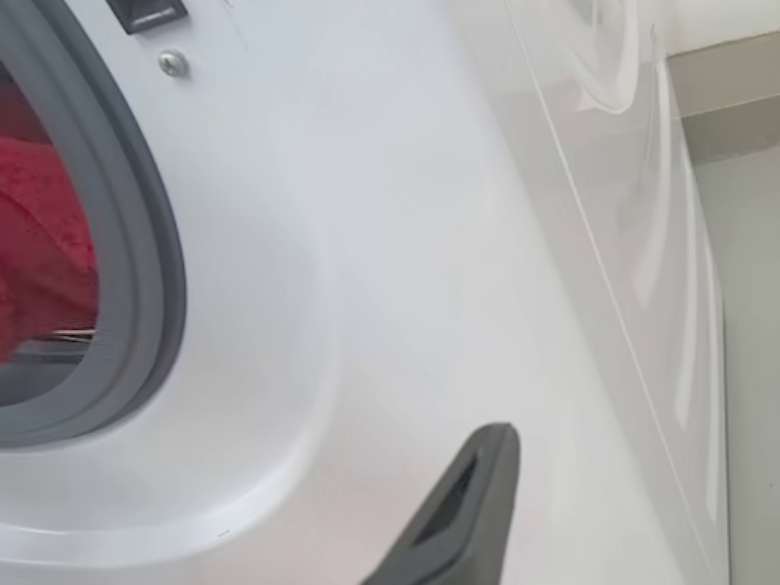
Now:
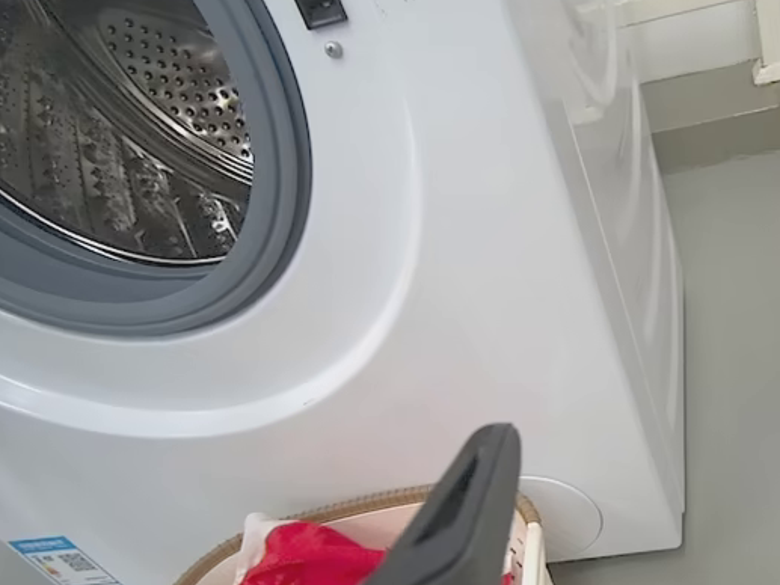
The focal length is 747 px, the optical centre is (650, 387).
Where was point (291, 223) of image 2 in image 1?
[164, 303]
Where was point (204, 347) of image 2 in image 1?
[88, 457]
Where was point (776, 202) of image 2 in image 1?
out of view
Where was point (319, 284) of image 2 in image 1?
[218, 384]
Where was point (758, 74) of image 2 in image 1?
out of view
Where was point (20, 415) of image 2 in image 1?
out of view
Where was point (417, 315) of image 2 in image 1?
[349, 433]
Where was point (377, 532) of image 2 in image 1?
out of view
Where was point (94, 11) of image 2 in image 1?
out of view
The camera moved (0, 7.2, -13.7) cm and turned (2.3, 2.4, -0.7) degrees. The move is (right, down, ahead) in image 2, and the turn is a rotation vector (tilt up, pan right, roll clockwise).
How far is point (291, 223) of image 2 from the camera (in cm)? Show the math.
Same point in image 1: (164, 303)
Lens distortion: small
Without the rotation = (164, 303) rotated by (-2.3, -2.4, 0.7) degrees = (121, 325)
Parallax in x = 121 − 291 = -170 px
Pixels from centre = 121 − 650 = -529 px
Depth = (focal length × move right − pixels from centre × move ahead) / parallax = (747 × 0 − (-529) × (-13.7)) / (-170) = (0 − 7247.3) / (-170) = -7247.3 / (-170) = 42.6 cm
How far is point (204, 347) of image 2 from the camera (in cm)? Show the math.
Same point in image 1: (88, 457)
Lens distortion: too large to triangulate
Depth ≈ 48.6 cm
